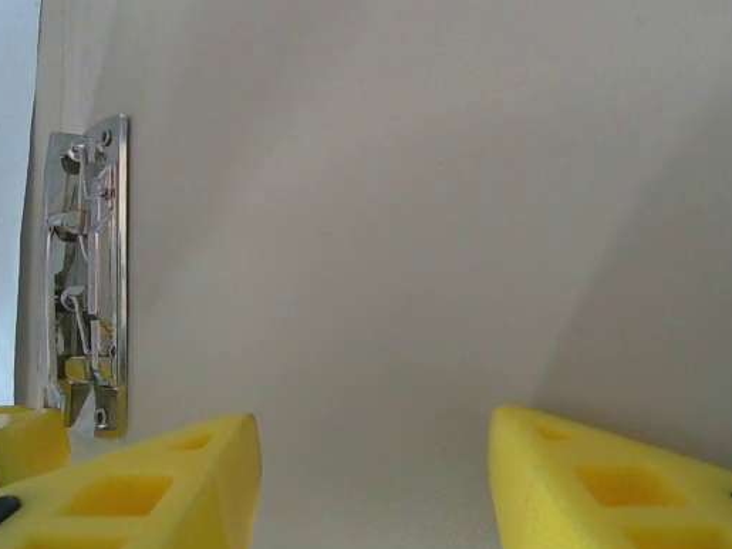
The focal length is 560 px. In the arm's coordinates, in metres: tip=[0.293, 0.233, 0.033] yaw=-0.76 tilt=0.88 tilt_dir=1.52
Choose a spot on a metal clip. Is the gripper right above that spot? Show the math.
Metal clip: at (87, 165)
Spot straight below the gripper: (422, 424)
Gap right in the picture ≈ -0.123 m
Gap up in the picture ≈ 0.074 m
Picture right, in the arm's axes = (cos(yaw), sin(yaw)) = (cos(-0.76), sin(-0.76)) = (0.725, -0.689)
Picture up, in the arm's axes = (-sin(yaw), cos(yaw)) = (0.689, 0.725)
Move = gap right · picture right + gap up · picture up = -0.123 · (0.725, -0.689) + 0.074 · (0.689, 0.725) = (-0.038, 0.138) m
New position = tip + move = (0.293, 0.233) + (-0.038, 0.138) = (0.255, 0.371) m
Distance to move = √((-0.038)² + 0.138²) = 0.143 m
Lined up (within 0.02 m)? 0.143 ≥ 0.02, so no
